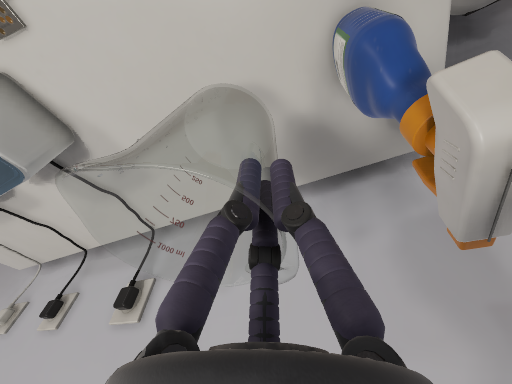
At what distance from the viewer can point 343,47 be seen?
7.65 inches

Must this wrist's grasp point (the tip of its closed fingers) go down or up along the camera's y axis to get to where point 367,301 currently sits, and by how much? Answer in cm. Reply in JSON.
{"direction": "down", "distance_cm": 3.5}

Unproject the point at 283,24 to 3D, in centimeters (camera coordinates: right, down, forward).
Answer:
(3.0, -18.2, 23.0)

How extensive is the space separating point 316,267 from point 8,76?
1.490ft

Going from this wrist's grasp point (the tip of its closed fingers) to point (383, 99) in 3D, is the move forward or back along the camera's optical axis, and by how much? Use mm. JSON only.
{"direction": "forward", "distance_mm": 24}

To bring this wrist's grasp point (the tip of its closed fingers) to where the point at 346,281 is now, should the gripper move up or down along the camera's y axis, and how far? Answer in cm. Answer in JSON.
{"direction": "down", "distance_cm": 3.1}

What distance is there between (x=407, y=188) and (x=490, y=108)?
0.970 ft

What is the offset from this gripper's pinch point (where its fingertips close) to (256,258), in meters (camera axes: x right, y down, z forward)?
(-0.006, 0.038, -0.024)

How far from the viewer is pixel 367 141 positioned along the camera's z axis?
324 mm

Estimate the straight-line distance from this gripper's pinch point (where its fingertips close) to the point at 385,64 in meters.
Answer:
0.12

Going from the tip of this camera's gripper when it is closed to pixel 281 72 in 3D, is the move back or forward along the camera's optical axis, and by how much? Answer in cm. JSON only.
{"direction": "forward", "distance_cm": 13.4}

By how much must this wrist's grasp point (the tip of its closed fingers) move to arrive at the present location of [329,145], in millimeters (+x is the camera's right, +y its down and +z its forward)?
(110, -69, 203)

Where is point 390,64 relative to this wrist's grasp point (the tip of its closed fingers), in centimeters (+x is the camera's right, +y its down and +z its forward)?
(8.9, -8.5, 1.9)

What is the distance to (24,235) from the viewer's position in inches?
23.48

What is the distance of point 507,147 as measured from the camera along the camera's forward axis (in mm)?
77

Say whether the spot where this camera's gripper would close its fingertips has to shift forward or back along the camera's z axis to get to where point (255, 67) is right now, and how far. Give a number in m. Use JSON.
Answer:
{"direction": "forward", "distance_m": 0.131}

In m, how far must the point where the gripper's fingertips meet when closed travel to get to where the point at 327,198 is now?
0.29

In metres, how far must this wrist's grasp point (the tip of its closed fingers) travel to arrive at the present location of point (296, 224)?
0.05

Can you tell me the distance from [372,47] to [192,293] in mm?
200

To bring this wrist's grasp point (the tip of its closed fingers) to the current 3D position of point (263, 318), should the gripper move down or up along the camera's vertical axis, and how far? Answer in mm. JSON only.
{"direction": "down", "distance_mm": 59}
